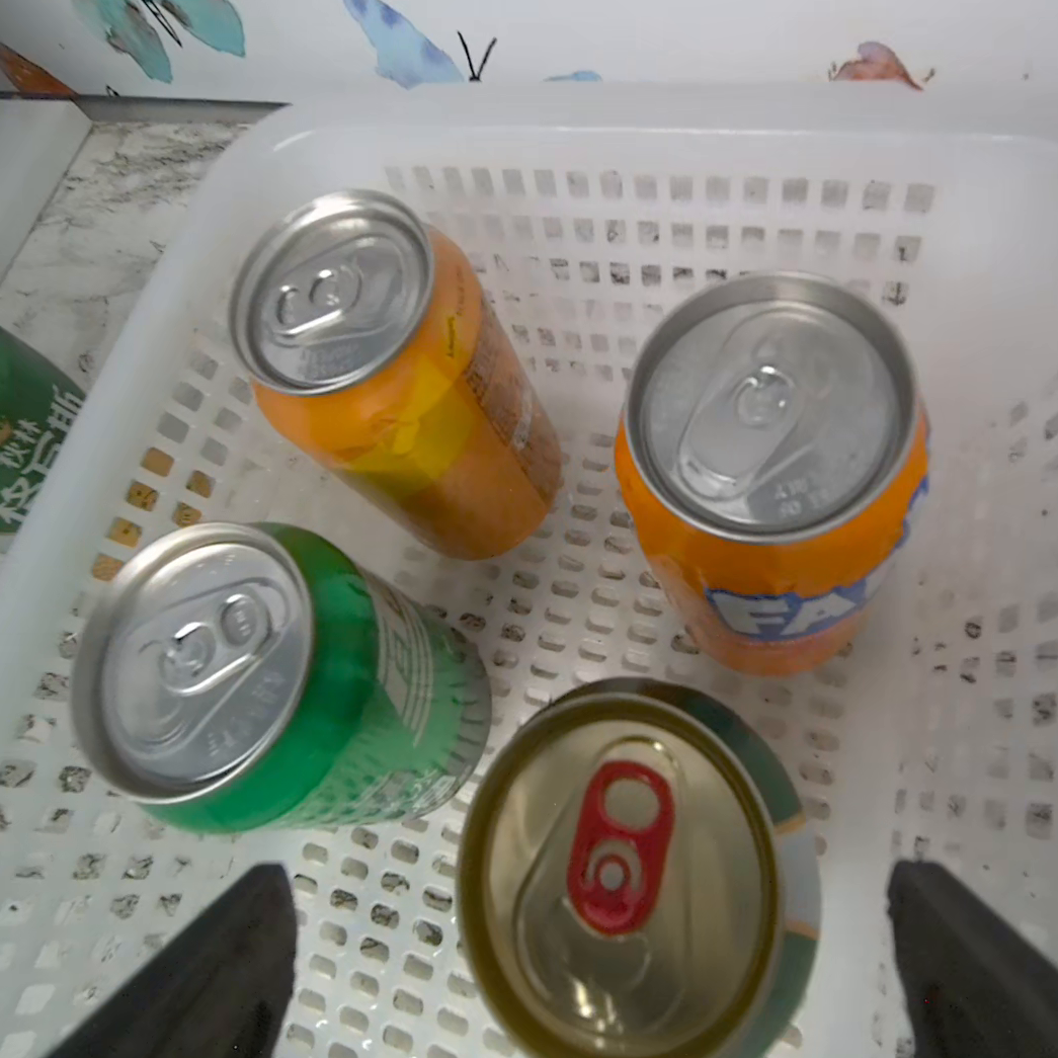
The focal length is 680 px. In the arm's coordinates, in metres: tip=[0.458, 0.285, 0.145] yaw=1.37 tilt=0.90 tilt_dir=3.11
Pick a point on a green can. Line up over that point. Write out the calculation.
Green can: pixel (277, 694)
Where the gripper would land: (598, 904)
Offset right in the picture ≈ -0.063 m
Offset up in the picture ≈ 0.032 m
Picture right, in the arm's axes = (cos(yaw), sin(yaw)) = (cos(1.37), sin(1.37)) = (0.199, 0.980)
Picture up, in the arm's axes = (-sin(yaw), cos(yaw)) = (-0.980, 0.199)
Move = offset right · picture right + offset up · picture up = -0.063 · (0.199, 0.980) + 0.032 · (-0.980, 0.199) = (-0.044, -0.055) m
New position = tip + move = (0.458, 0.285) + (-0.044, -0.055) = (0.414, 0.230) m
Distance to move = √((-0.044)² + (-0.055)²) = 0.070 m
Lined up before the move (within 0.02 m)? 0.070 ≥ 0.02, so no
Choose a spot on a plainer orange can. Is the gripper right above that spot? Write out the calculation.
Plainer orange can: pixel (777, 423)
Where the gripper would land: (598, 904)
Offset right in the picture ≈ 0.035 m
Offset up in the picture ≈ 0.075 m
Picture right, in the arm's axes = (cos(yaw), sin(yaw)) = (cos(1.37), sin(1.37)) = (0.199, 0.980)
Picture up, in the arm's axes = (-sin(yaw), cos(yaw)) = (-0.980, 0.199)
Move = offset right · picture right + offset up · picture up = 0.035 · (0.199, 0.980) + 0.075 · (-0.980, 0.199) = (-0.067, 0.049) m
New position = tip + move = (0.458, 0.285) + (-0.067, 0.049) = (0.391, 0.334) m
Distance to move = √((-0.067)² + 0.049²) = 0.083 m
Lined up (within 0.02 m)? 0.083 ≥ 0.02, so no
